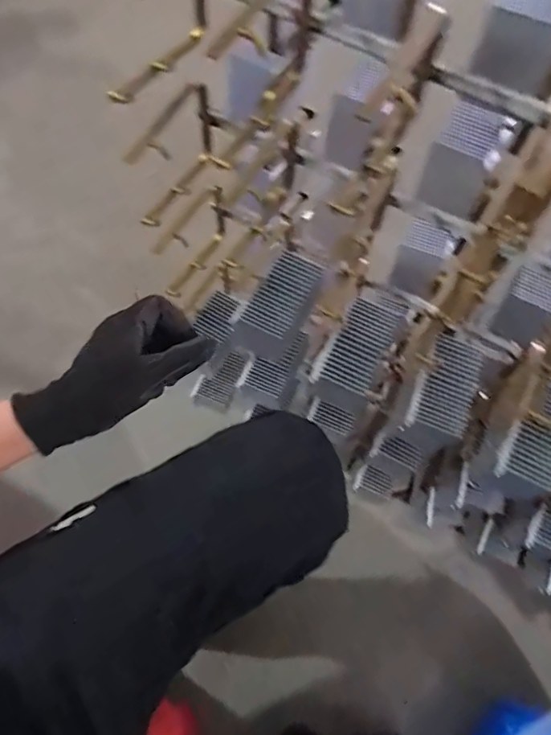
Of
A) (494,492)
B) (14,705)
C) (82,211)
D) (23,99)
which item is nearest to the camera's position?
(14,705)

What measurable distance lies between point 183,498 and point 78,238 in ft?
2.698

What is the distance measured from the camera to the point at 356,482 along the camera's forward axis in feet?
2.305

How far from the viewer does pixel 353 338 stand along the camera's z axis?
0.489 m

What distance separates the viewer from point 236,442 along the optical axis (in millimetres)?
432

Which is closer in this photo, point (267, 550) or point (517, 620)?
point (267, 550)

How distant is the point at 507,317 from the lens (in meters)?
0.768

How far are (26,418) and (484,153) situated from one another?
16.66 inches

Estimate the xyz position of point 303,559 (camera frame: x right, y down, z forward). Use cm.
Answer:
(2.4, 16.4, 43.7)

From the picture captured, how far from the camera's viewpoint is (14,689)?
34.7 cm

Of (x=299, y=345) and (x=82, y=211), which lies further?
(x=82, y=211)

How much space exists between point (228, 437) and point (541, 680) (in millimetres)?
633

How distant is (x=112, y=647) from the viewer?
1.213 ft

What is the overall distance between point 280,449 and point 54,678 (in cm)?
22.7

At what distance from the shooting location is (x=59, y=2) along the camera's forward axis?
132.3cm

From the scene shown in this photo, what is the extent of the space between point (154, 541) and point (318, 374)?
0.202 meters

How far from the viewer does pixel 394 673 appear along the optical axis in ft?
2.377

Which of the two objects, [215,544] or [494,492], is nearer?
[215,544]

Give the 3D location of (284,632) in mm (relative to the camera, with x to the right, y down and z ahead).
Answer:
(14, 412, 793)

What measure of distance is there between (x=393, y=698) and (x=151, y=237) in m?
0.882

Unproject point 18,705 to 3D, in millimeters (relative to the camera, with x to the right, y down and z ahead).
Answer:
(-173, 228, 344)

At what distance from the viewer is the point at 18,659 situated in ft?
1.157

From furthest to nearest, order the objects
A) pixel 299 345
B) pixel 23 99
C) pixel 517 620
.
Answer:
1. pixel 23 99
2. pixel 517 620
3. pixel 299 345
